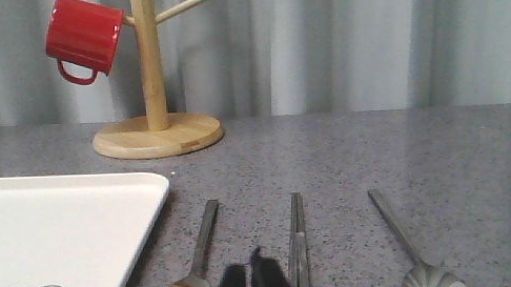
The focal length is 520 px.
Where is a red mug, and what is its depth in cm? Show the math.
Position in the image: (83, 31)
Opposite edges: (46, 33), (114, 50)
Apparent size = √((114 - 46)² + (50 - 33)²) = 70 px
True size ≈ 6.8 cm
Distance = focal length · true size / apparent size = 520 · 6.8 / 70 = 50.5 cm
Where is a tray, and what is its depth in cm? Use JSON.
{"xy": [22, 260], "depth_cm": 35.5}
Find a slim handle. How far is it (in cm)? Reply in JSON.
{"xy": [375, 196], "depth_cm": 41.8}
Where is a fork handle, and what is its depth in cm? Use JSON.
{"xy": [211, 204], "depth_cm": 42.4}
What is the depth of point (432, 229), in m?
0.364
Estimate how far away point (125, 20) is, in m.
0.540
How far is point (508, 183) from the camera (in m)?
0.431
